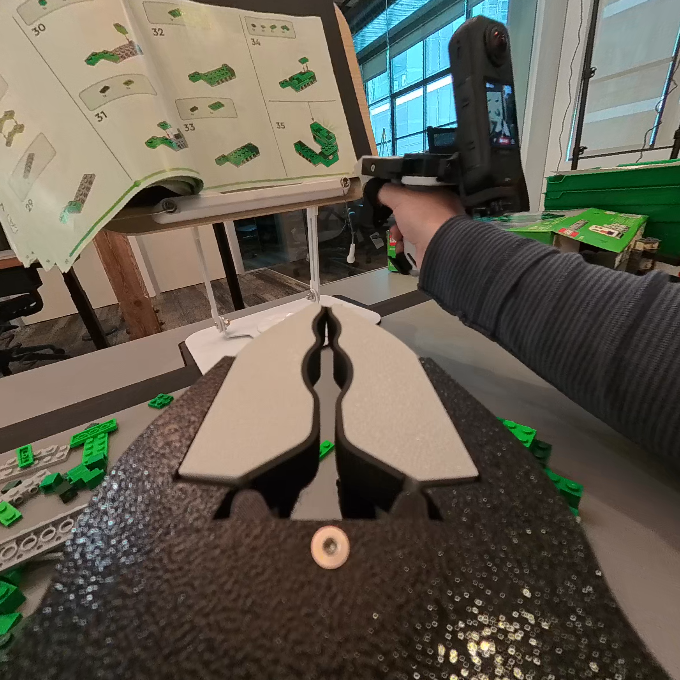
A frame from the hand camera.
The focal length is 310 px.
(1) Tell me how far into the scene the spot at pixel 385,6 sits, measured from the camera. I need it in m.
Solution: 3.681 meters
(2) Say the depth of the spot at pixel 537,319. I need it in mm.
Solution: 191 millimeters
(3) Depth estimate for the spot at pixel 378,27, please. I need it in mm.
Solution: 4043 millimeters
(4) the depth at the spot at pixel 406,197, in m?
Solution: 0.280 meters
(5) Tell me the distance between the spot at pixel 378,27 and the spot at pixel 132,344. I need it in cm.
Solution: 557.9 centimeters
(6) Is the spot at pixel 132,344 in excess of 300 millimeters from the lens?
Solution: Yes
